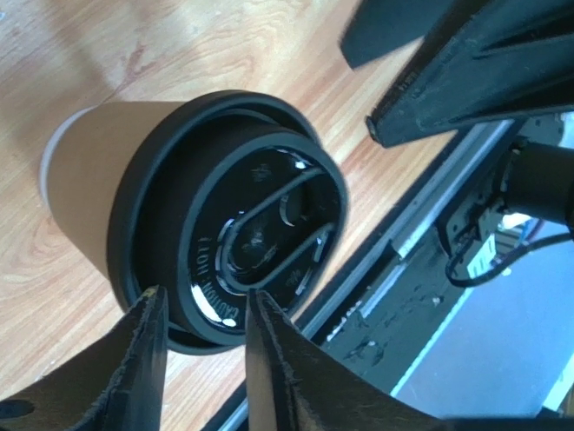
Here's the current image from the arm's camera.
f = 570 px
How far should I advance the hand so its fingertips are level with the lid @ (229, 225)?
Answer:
Close to 1.0 inches.
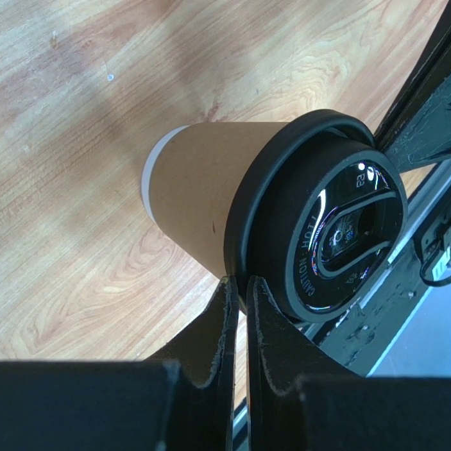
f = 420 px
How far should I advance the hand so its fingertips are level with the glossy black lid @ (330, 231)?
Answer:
Close to 0.6 inches.
